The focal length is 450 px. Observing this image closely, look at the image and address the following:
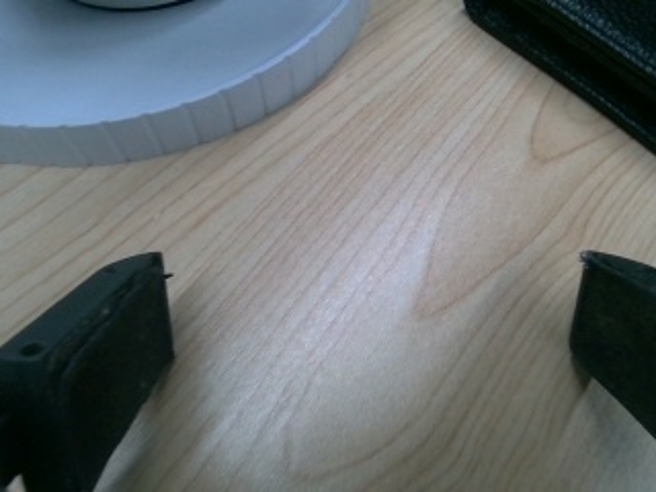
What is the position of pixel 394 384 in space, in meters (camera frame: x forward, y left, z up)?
(0.092, -0.014, -0.029)

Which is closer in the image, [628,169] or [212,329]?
[212,329]

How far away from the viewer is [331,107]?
0.417 ft

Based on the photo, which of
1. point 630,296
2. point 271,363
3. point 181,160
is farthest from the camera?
point 181,160

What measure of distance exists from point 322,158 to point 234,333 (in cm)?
5.1

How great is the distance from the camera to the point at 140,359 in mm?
73

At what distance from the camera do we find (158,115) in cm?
11.1

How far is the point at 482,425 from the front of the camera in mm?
89

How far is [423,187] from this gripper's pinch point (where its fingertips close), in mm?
27

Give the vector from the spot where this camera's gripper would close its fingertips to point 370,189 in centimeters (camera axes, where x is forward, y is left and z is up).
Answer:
(0.2, -0.2, 2.1)

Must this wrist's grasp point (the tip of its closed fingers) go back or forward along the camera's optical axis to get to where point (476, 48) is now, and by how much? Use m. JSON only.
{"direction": "forward", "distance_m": 0.027}

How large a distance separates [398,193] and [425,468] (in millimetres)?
63

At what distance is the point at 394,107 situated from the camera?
12.7cm

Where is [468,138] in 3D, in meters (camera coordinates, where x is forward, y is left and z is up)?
(0.123, -0.039, 0.030)

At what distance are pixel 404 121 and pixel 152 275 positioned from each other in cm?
8.2

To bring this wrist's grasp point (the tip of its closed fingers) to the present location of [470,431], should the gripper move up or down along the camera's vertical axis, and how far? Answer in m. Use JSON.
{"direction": "down", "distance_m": 0.030}

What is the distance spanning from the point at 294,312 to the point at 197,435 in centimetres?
3.1

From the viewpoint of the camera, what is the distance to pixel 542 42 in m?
0.13

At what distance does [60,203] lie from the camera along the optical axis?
111 millimetres

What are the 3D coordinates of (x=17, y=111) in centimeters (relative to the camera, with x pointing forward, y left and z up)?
(11.1, 7.9, 3.4)

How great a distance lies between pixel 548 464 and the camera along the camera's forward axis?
8.5 cm

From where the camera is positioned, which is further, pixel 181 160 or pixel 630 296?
pixel 181 160

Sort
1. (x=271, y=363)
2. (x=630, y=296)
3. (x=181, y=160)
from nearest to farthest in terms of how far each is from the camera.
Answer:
(x=630, y=296)
(x=271, y=363)
(x=181, y=160)

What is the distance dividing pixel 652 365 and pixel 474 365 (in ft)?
0.11

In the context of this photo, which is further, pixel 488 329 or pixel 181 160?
pixel 181 160

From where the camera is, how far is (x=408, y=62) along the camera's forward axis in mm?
136

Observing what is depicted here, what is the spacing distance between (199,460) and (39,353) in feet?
0.14
